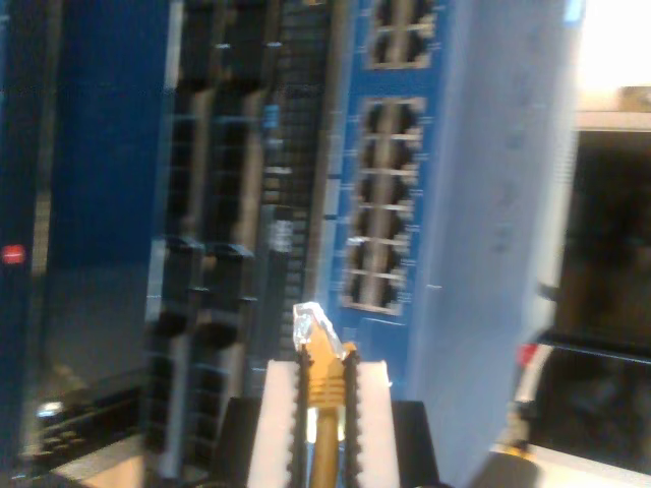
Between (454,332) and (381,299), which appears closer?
(381,299)

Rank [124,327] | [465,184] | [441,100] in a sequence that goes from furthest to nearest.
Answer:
[124,327] → [465,184] → [441,100]

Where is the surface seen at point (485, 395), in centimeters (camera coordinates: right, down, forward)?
(9.2, 9.3, 37.4)

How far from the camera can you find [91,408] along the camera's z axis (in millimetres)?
427

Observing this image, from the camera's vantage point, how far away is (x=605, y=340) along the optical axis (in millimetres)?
901

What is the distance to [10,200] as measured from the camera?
0.357 m

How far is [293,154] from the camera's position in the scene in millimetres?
261

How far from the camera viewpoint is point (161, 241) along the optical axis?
294mm

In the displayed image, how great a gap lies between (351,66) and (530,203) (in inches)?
7.63

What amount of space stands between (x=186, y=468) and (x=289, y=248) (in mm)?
116

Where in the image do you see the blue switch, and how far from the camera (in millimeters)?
(478, 233), 306 millimeters

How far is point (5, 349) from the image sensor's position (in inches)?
14.17

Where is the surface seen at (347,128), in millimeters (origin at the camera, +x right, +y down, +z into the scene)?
(6, -47, 260)

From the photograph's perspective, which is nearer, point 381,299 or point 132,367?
point 381,299

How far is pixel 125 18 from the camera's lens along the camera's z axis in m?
0.327

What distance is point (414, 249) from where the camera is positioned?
0.815ft

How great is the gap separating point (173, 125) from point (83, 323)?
188mm

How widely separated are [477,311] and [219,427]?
5.65 inches
